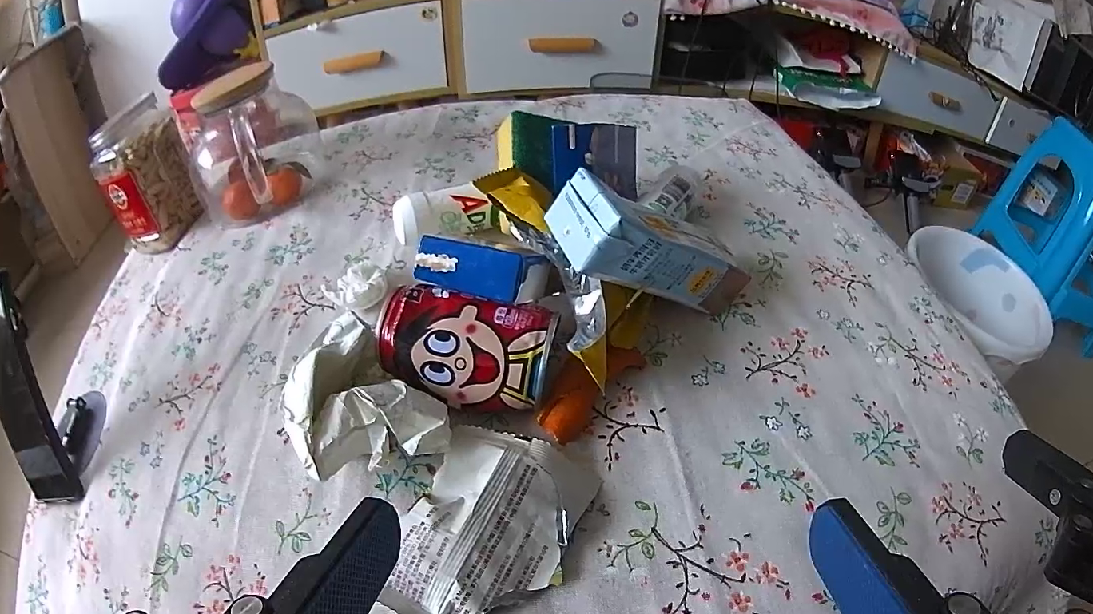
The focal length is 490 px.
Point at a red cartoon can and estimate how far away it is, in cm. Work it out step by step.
Location: (474, 351)
Endpoints: (454, 406), (473, 296)
Size in pixels = sqrt((473 - 454)^2 + (406 - 296)^2) = 112 px
Real size ≈ 5.0 cm
Depth = focal length * real size / size in pixels = 490 * 5.0 / 112 = 21.9 cm
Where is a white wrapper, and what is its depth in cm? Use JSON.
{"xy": [345, 413], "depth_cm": 17.5}
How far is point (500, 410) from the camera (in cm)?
21.9
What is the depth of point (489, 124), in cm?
42.9
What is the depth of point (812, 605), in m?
0.180
